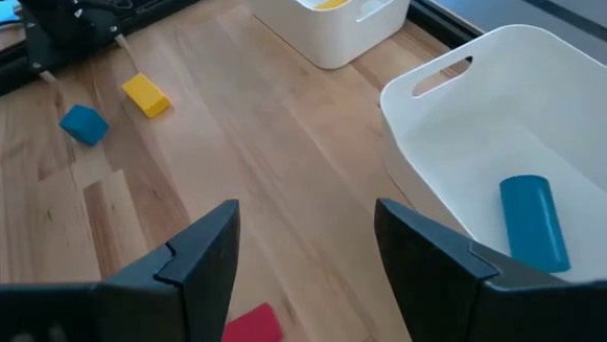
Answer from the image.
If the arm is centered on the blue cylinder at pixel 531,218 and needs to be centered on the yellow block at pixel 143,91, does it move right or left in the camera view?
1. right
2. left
2. left

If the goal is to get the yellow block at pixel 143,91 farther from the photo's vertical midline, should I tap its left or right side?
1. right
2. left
1. right

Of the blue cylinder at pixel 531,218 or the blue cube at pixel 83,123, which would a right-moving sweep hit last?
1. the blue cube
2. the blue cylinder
2. the blue cylinder

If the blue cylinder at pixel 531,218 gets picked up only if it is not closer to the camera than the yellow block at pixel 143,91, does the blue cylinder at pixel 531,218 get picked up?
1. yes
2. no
2. no

